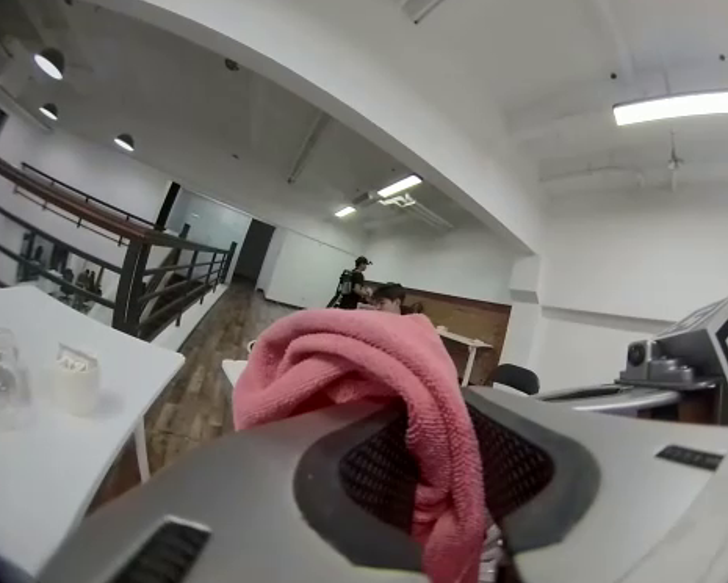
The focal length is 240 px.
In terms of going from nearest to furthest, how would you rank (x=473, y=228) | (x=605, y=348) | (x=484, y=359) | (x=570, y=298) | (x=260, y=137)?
1. (x=605, y=348)
2. (x=570, y=298)
3. (x=484, y=359)
4. (x=473, y=228)
5. (x=260, y=137)

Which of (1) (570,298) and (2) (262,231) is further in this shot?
(2) (262,231)

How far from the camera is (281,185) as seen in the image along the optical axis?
583.6 cm

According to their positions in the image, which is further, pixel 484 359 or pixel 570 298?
pixel 484 359

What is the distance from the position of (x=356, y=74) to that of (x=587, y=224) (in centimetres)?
294.0

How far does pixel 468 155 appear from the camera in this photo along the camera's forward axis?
1.74 m

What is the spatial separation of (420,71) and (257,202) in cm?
530.4

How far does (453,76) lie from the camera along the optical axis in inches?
59.59

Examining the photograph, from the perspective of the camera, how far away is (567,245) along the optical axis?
2.11 metres

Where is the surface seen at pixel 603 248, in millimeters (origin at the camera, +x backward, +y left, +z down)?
(-1712, -2650, -440)

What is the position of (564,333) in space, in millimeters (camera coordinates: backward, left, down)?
(-2089, -2294, 568)

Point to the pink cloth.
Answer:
(370, 364)

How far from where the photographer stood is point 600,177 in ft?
5.29

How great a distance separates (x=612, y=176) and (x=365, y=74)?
2.85 metres

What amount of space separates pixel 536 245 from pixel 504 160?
3.756 ft

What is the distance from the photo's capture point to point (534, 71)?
3.917 ft

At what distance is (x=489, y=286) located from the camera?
3217 millimetres

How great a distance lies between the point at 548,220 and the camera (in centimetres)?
236.7
